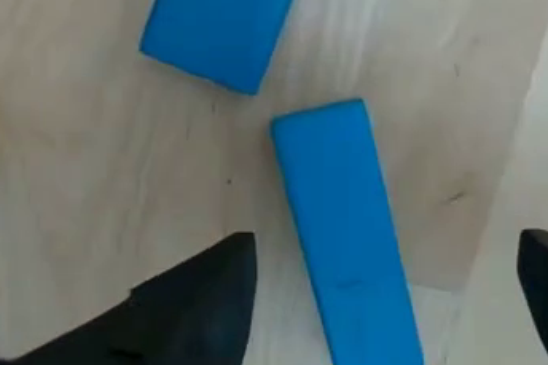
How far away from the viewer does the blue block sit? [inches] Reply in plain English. The camera is 5 inches from the blue block.
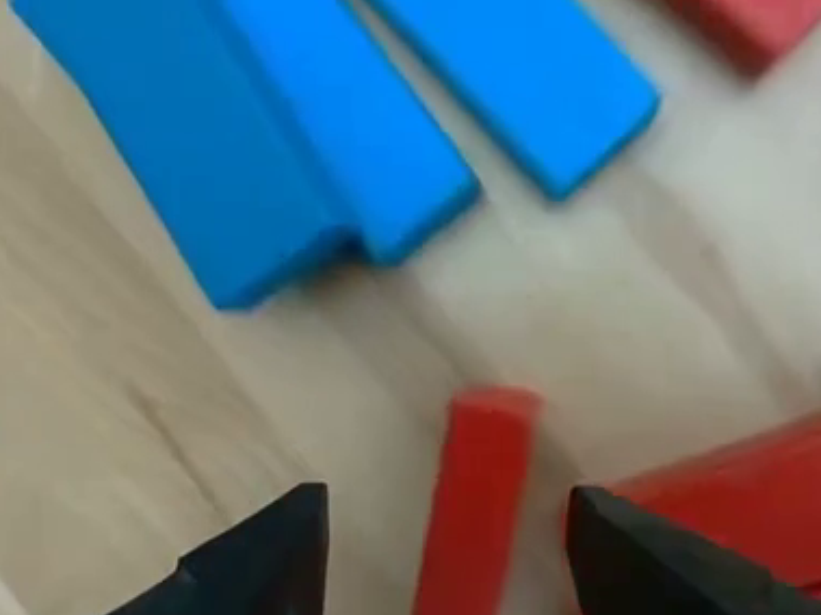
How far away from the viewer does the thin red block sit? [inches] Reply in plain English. The camera is 5 inches from the thin red block.
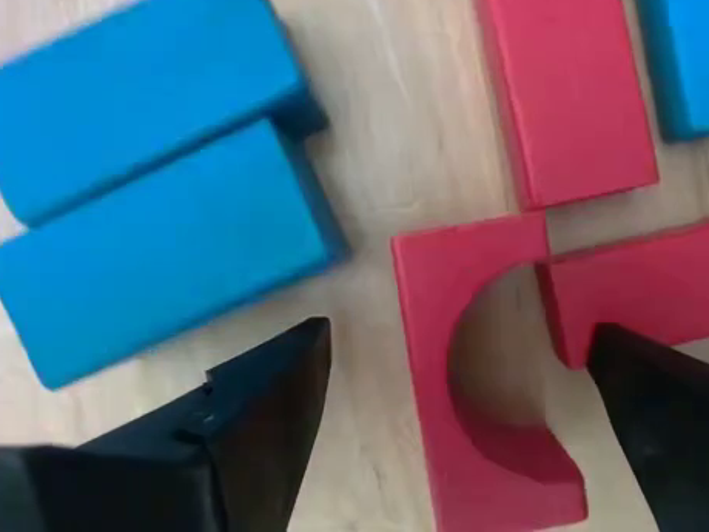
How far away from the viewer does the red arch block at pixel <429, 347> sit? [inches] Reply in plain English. The camera is 4 inches from the red arch block at pixel <429, 347>.
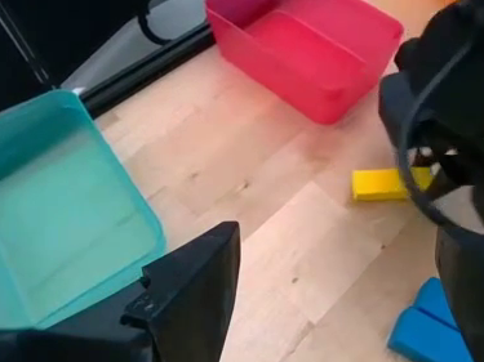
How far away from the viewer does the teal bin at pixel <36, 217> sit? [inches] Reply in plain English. The camera is 14 inches from the teal bin at pixel <36, 217>.
